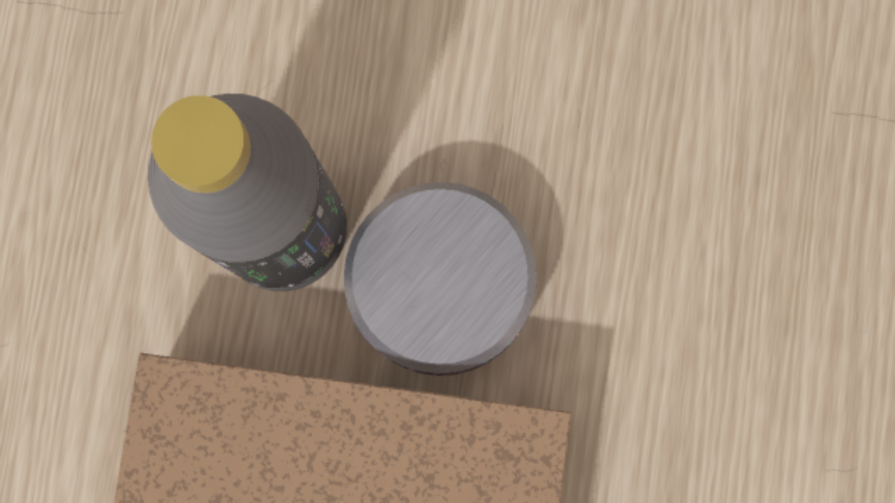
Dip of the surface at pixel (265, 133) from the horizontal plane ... 64 deg
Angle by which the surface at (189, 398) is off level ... 0 deg
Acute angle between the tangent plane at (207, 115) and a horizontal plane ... 0 deg
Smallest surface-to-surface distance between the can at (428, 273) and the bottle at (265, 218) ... 0.7 cm
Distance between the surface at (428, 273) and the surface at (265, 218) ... 11.8 cm
